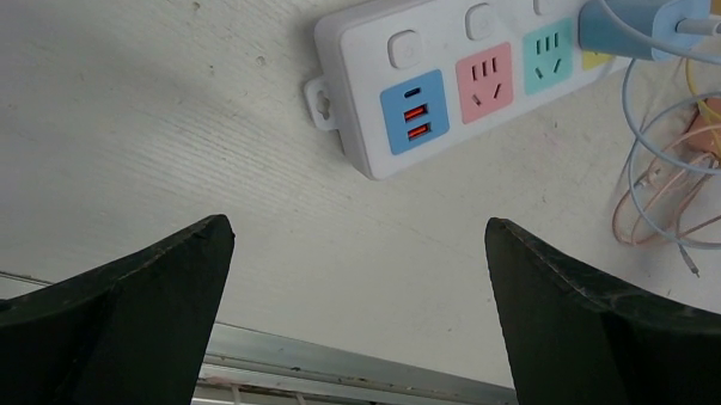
Prompt: Which of the plug at <654, 12> or the power strip at <432, 63> would come nearer the other if slid leftward in the camera's view?
Response: The plug

Prompt: Would the plug at <654, 12> sit on the left once the photo is rotated through 180 degrees?
Response: Yes

